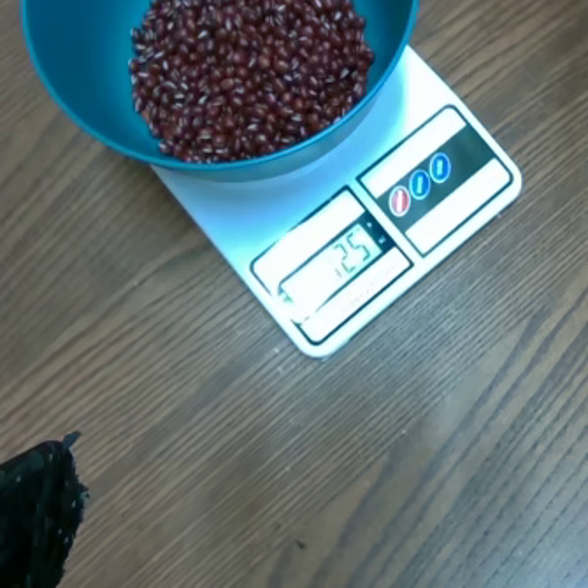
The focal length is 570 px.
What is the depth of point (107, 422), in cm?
29.9
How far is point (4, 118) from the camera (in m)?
0.34
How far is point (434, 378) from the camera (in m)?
0.30
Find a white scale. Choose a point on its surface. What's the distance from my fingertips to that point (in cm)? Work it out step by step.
Where the fingertips would meet: at (352, 475), depth: about 9.5 cm
White scale: at (330, 234), depth: about 29.9 cm
Ahead = object depth - fingertip depth = 29.9 - 9.5 = 20.4 cm
Right of the fingertips: about -1.3 cm
Down from the fingertips: about -5.4 cm
Distance = sqrt(ahead^2 + right^2 + down^2) = sqrt(20.4^2 + (-1.3)^2 + (-5.4)^2) = 21.1 cm
